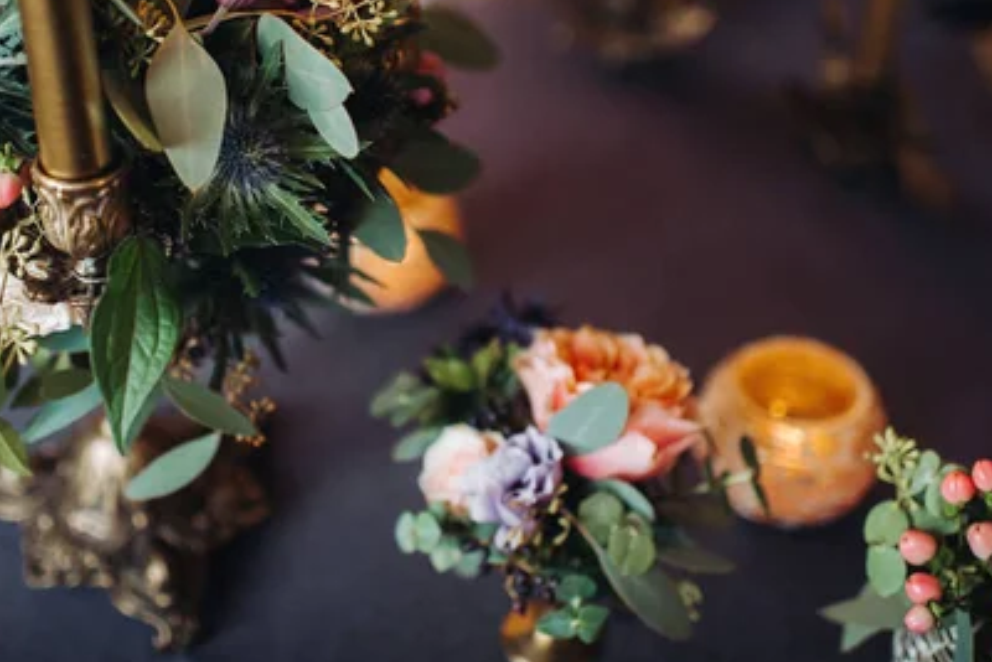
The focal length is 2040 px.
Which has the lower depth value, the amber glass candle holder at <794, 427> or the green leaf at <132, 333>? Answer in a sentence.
It looks like the green leaf is nearer.
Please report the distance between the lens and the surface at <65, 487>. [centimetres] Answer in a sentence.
Its depth is about 103.6 cm.
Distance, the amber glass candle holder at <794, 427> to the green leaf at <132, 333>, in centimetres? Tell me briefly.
Approximately 35.2 cm.
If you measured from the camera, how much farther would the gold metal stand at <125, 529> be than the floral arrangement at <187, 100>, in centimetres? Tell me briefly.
Close to 18.3 cm.
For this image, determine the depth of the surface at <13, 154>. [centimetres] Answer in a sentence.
The surface at <13, 154> sits about 86.0 cm away.
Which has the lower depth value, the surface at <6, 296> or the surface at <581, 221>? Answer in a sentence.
The surface at <6, 296> is nearer the lens.
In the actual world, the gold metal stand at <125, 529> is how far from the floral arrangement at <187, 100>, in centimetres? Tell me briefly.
Approximately 27.9 cm.
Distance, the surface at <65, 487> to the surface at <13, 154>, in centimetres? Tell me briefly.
About 24.3 cm apart.
